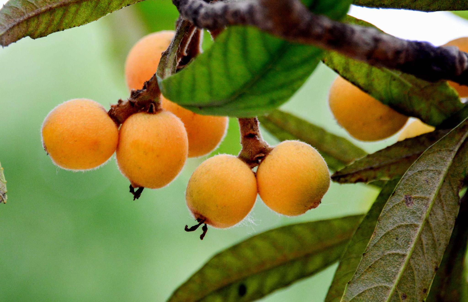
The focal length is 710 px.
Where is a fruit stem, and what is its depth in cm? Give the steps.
Location: (163, 71)
Edges: (119, 125), (195, 28)
Size in pixels = sqrt((195 - 119)^2 + (125 - 28)^2) = 123 px
Physical size ≈ 6.0 cm
Depth = focal length * physical size / size in pixels = 710 * 6.0 / 123 = 34.6 cm
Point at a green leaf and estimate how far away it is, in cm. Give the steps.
Location: (398, 88)
Edges: (326, 54), (454, 113)
Size in pixels = sqrt((454 - 326)^2 + (113 - 54)^2) = 141 px
Physical size ≈ 7.6 cm
Depth = focal length * physical size / size in pixels = 710 * 7.6 / 141 = 38.3 cm
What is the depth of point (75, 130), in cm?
33.1
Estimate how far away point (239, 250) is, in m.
0.45
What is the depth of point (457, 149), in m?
0.34
